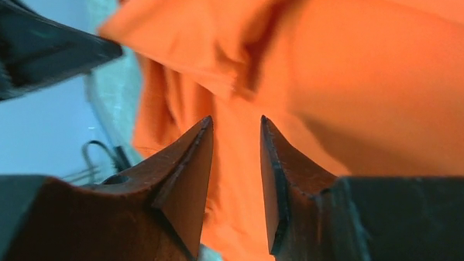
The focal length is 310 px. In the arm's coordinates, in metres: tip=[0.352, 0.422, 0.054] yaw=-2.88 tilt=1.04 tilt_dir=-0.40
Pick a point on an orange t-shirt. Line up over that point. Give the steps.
Orange t-shirt: pixel (330, 19)
Going straight down, the gripper lands at: (281, 111)
Offset right in the image ≈ 0.029 m
Offset up in the image ≈ 0.050 m
Image right, in the arm's axes = (cos(yaw), sin(yaw)) = (cos(-2.88), sin(-2.88)) = (-0.966, -0.259)
Image up, in the arm's axes = (-sin(yaw), cos(yaw)) = (0.259, -0.966)
Move = offset right * image right + offset up * image up = 0.029 * (-0.966, -0.259) + 0.050 * (0.259, -0.966) = (-0.015, -0.056) m
New position = tip + move = (0.352, 0.422) + (-0.015, -0.056) = (0.337, 0.366) m
Distance to move = sqrt((-0.015)^2 + (-0.056)^2) = 0.058 m
Already lined up (within 0.02 m)? 0.058 >= 0.02, so no
